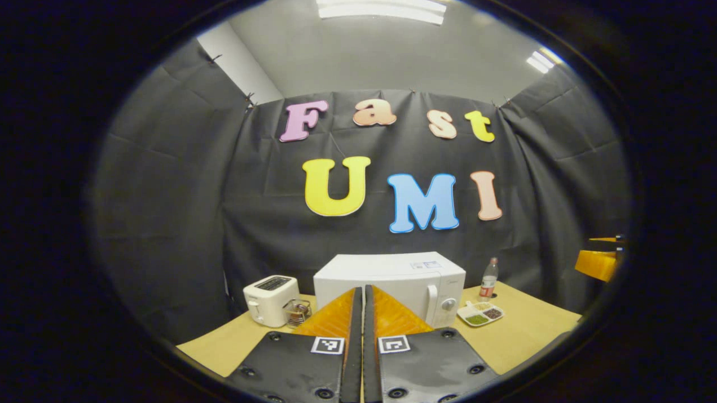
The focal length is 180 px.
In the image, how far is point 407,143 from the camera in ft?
3.122

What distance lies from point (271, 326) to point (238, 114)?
1.401m

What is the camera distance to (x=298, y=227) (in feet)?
2.733

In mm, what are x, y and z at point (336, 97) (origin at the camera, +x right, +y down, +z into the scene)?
(-159, -857, 1097)

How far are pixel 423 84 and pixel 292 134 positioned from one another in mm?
2042

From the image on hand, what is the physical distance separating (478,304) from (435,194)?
2.104ft

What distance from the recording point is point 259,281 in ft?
1.803

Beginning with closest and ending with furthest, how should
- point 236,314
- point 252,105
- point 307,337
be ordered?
point 307,337, point 236,314, point 252,105

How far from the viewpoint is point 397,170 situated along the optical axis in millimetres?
908

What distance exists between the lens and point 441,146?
94.0 centimetres

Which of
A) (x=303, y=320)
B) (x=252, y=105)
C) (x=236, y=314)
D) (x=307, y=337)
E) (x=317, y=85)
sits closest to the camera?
(x=307, y=337)

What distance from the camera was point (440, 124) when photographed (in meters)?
0.986

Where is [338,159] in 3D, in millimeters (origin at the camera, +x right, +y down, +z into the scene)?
(-106, -258, 941)

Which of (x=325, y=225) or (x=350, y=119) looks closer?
(x=325, y=225)

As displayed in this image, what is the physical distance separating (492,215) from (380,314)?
102.9cm

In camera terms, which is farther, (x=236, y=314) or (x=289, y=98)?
(x=289, y=98)

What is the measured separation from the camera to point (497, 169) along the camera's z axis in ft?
2.905

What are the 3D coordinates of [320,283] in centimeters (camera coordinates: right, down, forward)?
(-10.9, 26.8, 46.1)

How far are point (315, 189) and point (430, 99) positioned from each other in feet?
3.625

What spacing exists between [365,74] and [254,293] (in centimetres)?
273.5

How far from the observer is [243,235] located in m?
0.817

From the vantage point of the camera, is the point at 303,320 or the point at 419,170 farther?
the point at 419,170

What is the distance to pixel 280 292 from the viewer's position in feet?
1.686
